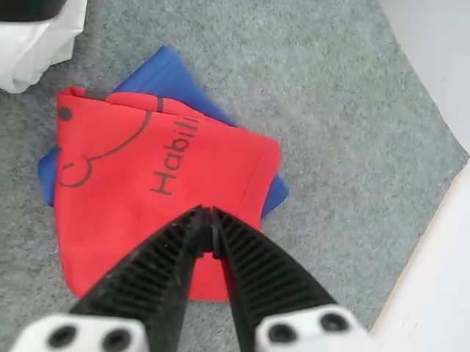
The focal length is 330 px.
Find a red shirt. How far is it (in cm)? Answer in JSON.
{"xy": [147, 184], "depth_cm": 24.7}
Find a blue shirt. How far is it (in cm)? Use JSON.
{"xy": [172, 70], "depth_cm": 25.7}
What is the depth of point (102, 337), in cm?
7.2
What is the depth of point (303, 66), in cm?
33.8
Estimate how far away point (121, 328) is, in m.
0.07
